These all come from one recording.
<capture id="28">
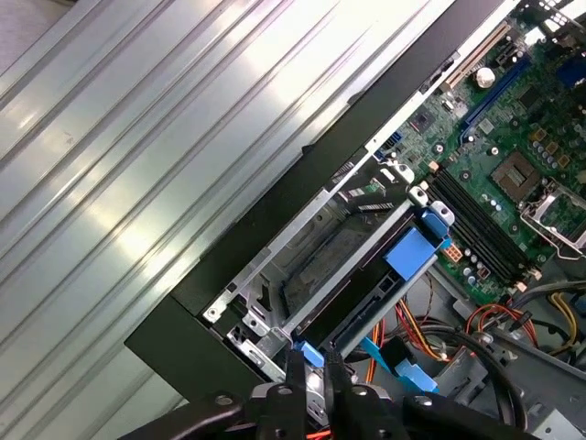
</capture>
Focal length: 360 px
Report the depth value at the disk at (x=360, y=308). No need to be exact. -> 22 cm.
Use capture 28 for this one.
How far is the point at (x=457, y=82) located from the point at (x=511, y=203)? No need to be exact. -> 14 cm.
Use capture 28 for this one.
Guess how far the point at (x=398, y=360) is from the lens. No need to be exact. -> 18 cm.
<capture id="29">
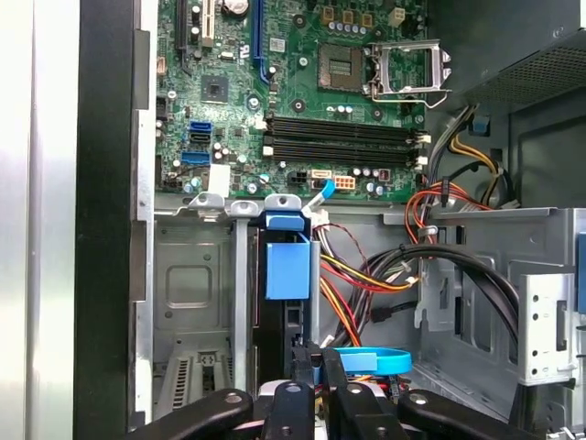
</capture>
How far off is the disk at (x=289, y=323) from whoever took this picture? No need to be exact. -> 17 cm.
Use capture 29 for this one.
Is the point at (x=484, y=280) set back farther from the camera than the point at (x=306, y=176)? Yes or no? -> No.
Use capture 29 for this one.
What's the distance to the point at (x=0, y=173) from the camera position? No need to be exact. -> 28 cm.
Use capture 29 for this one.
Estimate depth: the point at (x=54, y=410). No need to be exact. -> 29 cm.
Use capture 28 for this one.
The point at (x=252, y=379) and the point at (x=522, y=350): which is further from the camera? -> The point at (x=522, y=350).
